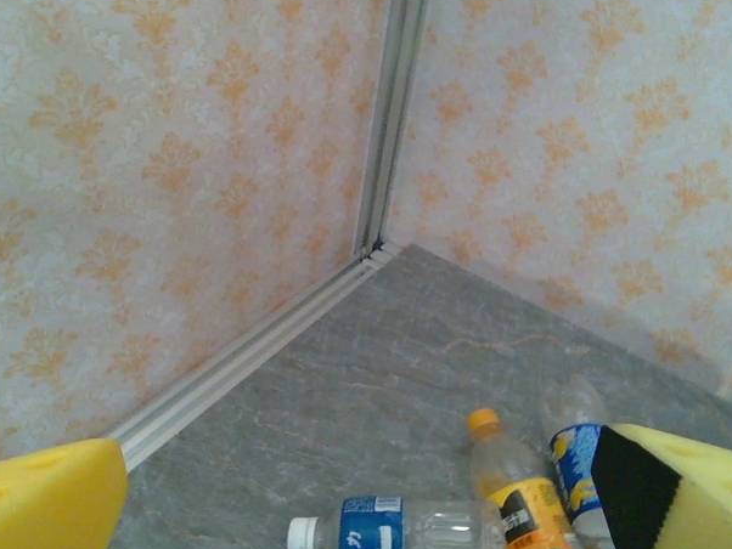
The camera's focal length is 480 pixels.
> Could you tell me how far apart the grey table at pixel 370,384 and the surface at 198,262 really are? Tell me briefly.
Just about 22.3 centimetres.
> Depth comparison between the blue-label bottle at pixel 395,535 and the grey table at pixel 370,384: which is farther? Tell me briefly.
The grey table.
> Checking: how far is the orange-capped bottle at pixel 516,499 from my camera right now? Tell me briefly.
Roughly 38.3 centimetres.
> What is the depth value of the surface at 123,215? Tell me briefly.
About 38.4 centimetres from the camera.
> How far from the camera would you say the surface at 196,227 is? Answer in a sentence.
It's 46.0 centimetres away.
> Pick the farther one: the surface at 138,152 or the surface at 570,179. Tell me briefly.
Probably the surface at 570,179.
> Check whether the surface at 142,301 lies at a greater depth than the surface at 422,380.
No.
